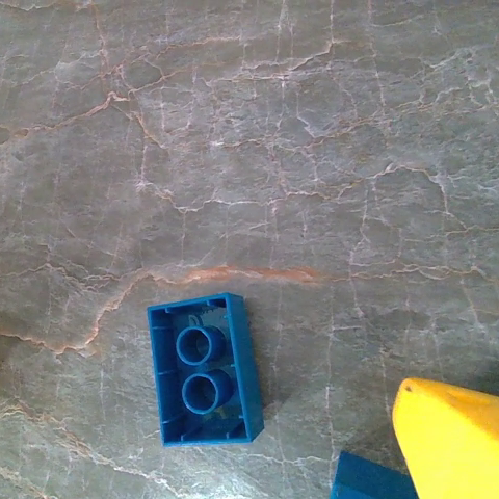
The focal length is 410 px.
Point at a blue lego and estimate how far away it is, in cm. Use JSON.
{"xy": [204, 369], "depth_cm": 15.0}
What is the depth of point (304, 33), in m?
0.171
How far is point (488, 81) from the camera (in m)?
0.141
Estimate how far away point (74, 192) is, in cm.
20.3
